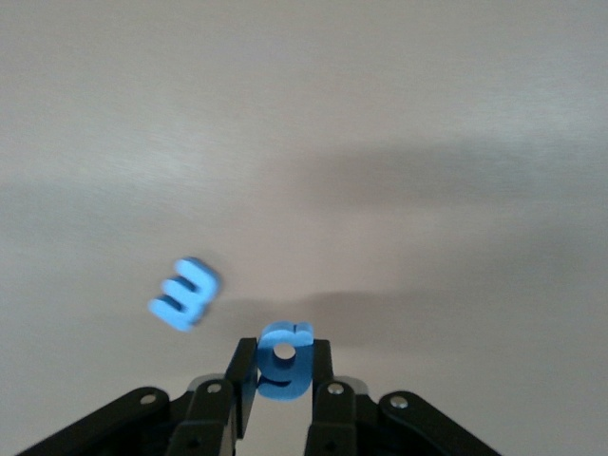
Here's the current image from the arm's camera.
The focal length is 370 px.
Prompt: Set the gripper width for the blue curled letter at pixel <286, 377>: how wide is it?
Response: 2.1 centimeters

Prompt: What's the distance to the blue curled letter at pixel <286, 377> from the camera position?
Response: 14.3 centimeters

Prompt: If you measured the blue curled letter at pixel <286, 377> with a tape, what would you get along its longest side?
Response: 3.1 centimeters

